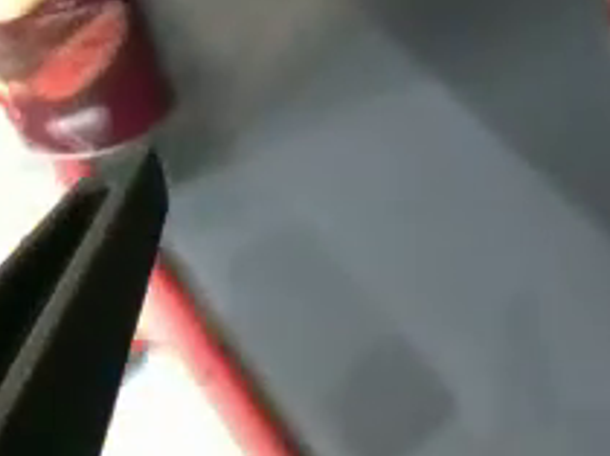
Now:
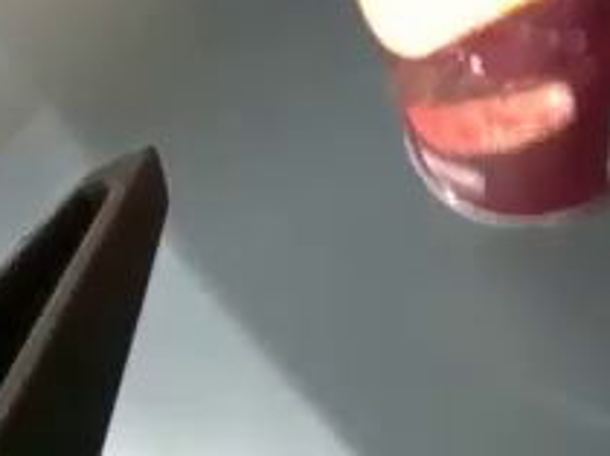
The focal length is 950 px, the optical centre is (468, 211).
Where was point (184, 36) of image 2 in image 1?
out of view
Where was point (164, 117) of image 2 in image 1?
[444, 22]
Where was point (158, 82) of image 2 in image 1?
[440, 3]
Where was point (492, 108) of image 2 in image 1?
out of view
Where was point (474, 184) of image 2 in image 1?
out of view
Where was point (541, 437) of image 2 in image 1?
out of view
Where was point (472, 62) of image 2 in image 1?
out of view
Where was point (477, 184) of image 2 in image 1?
out of view
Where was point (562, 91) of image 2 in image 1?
out of view
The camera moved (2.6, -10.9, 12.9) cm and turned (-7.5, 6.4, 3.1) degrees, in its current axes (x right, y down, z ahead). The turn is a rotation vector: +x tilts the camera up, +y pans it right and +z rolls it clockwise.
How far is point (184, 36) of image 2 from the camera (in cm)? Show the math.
In image 1: out of view, so can't triangulate
Depth by eye ≈ 28.6 cm
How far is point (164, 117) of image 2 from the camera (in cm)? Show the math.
In image 1: (444, 22)
Lens distortion: small
Corrected for the turn = (444, 22) rotated by (7.5, -6.4, -3.1) degrees = (320, -110)
Shift in y = -110 - 117 = -227 px
Pixels from centre = -110 - 211 = -321 px
Depth = (focal length · move down - pixels from centre · move ahead) / shift = (950 · (-10.9) - (-321) · 12.9) / (-227) = (-10355 - (-4140.9)) / (-227) = -6214.1 / (-227) = 27.4 cm
